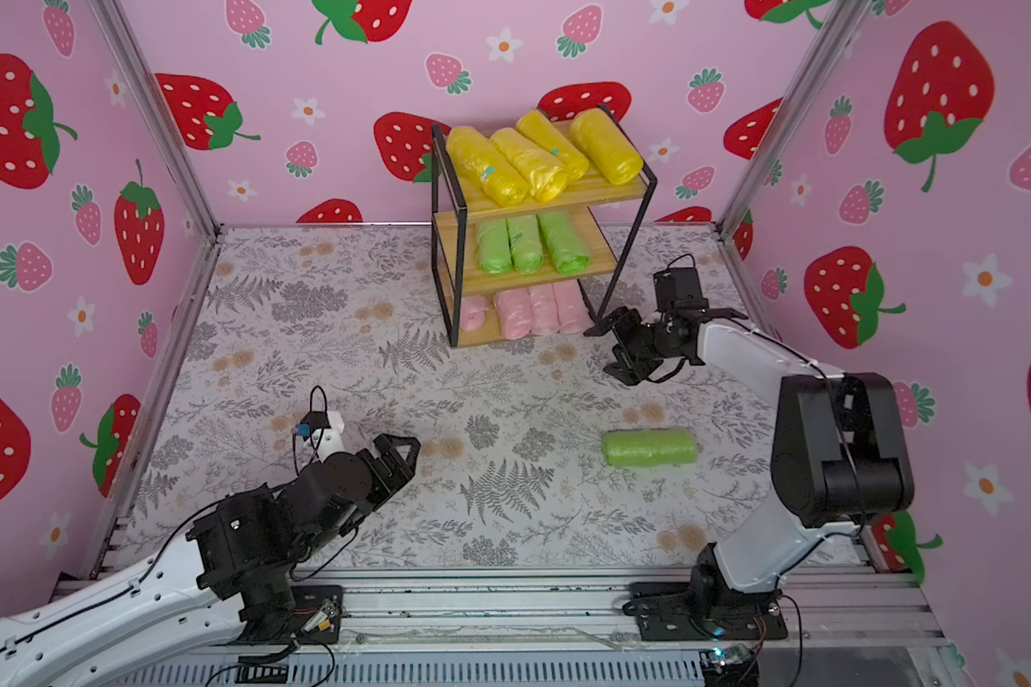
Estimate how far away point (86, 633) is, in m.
0.469
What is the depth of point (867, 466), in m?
0.483
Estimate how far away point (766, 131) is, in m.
1.080
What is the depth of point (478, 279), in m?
0.914
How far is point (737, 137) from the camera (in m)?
1.100
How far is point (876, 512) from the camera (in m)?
0.487
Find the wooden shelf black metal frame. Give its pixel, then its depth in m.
(534, 270), 0.914 m
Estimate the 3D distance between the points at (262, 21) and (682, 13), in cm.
70.6
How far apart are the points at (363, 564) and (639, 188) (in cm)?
68.9
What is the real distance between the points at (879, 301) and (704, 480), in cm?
38.5
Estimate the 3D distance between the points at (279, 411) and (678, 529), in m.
0.675
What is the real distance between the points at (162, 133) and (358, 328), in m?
0.527
